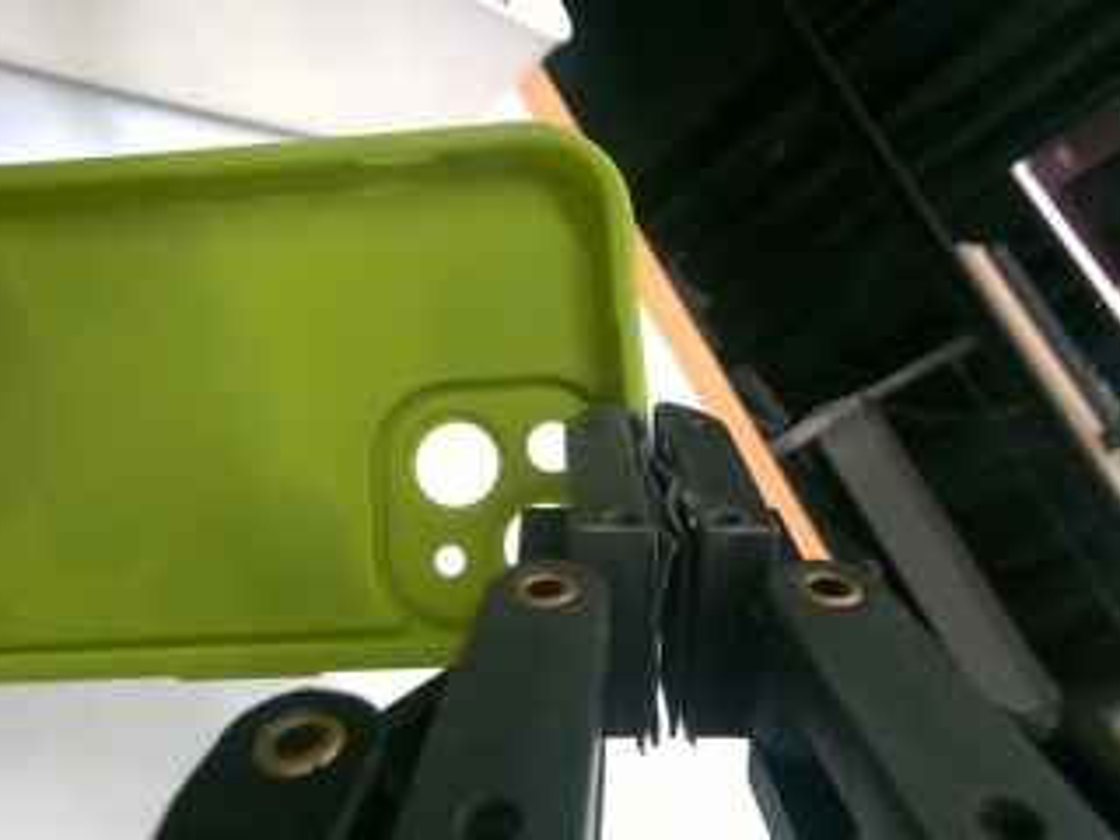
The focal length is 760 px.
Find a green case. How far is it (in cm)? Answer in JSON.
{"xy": [162, 341], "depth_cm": 9.9}
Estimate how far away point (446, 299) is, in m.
0.10
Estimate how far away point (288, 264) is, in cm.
9.9
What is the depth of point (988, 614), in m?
1.61
